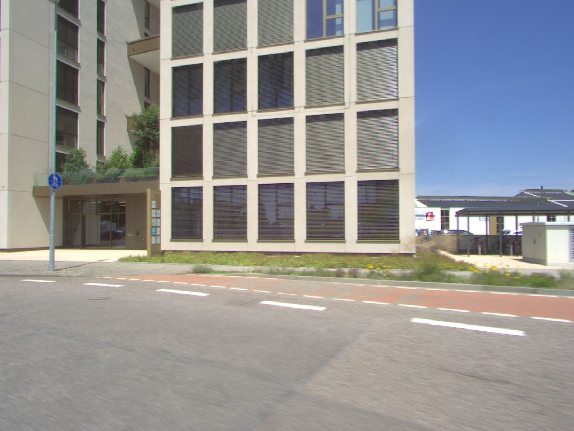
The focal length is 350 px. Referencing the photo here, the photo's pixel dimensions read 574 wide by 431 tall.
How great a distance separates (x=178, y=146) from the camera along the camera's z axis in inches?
826

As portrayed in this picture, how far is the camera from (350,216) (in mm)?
18717

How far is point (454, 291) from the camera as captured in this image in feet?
27.6

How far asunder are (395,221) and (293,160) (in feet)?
20.5

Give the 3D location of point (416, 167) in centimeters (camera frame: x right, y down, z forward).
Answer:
(646, -232, 1818)

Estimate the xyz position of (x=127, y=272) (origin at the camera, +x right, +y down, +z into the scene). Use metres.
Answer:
(-5.88, 2.01, 12.65)

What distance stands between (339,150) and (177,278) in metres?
11.8

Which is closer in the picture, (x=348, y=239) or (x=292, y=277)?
(x=292, y=277)

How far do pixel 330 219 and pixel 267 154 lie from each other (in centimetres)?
499

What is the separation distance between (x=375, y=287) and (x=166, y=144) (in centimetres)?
1639

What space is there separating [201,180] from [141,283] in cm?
1178

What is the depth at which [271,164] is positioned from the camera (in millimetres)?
19822

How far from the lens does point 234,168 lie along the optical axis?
20.2 meters

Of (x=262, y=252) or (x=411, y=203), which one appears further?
(x=262, y=252)

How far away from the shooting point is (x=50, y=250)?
2278cm

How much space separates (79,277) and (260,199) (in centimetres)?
1086

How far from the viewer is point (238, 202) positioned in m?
20.2

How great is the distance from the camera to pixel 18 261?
16.0 m

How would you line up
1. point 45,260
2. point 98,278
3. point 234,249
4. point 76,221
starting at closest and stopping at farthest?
point 98,278
point 45,260
point 234,249
point 76,221

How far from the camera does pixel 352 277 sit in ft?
33.7

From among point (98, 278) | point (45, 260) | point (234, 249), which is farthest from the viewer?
point (234, 249)

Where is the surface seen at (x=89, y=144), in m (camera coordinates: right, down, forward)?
(-16.98, -5.85, 29.57)

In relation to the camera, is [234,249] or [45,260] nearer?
[45,260]
